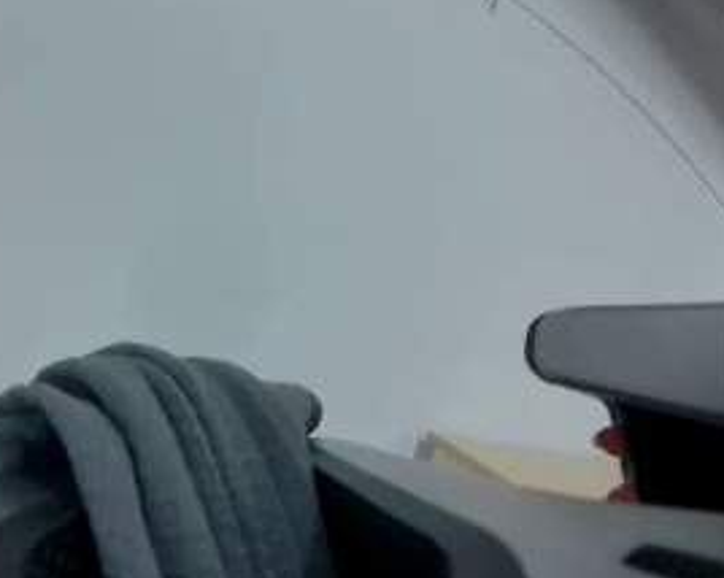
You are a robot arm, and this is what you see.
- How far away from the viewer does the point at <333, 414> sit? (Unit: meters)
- 0.921 m
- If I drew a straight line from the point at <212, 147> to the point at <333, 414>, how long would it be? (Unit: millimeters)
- 639 mm
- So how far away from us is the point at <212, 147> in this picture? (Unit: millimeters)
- 737 mm
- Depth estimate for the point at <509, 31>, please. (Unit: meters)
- 1.108 m
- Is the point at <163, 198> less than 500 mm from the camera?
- no
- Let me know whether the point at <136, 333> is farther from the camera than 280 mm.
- yes
